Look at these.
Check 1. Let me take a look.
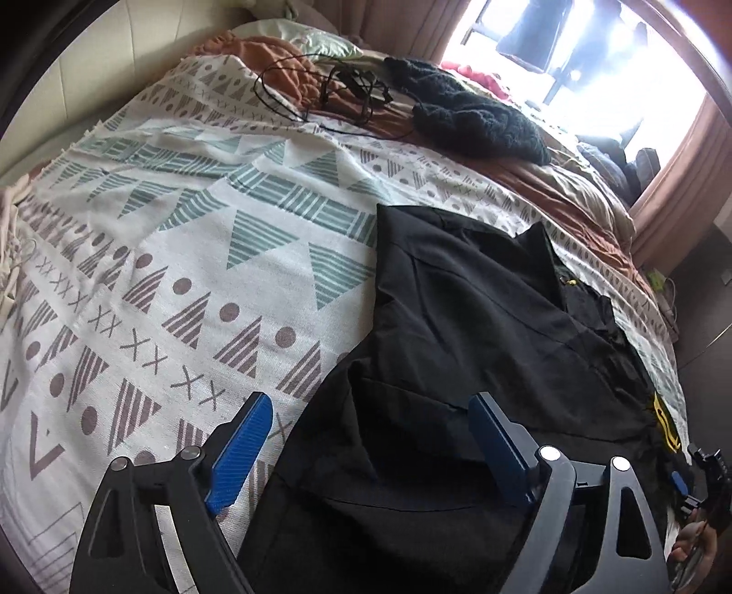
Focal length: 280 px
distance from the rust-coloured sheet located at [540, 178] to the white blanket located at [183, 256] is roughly 77.1 centimetres
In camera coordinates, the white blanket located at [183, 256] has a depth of 18.5 centimetres.
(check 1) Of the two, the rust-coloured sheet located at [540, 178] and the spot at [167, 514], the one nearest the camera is the spot at [167, 514].
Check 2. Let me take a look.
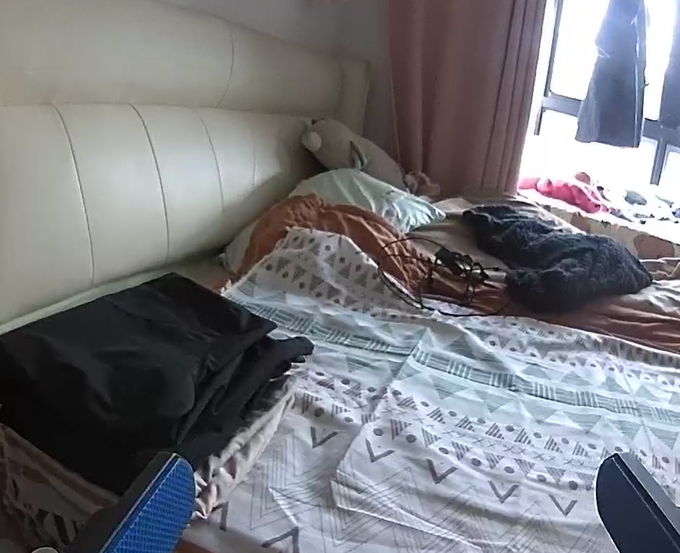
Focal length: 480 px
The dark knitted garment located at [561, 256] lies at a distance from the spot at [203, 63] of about 107.7 centimetres.
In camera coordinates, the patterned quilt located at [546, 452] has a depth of 58.7 centimetres.
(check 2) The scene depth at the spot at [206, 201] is 115.6 centimetres.
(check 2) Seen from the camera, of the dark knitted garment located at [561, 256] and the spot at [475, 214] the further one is the spot at [475, 214].
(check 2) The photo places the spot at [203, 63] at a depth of 109.4 centimetres.
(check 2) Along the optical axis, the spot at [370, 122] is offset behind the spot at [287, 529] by 157.7 centimetres.
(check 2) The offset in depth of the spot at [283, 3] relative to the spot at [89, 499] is 114.5 centimetres.
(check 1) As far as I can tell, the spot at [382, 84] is 40.8 centimetres from the camera.
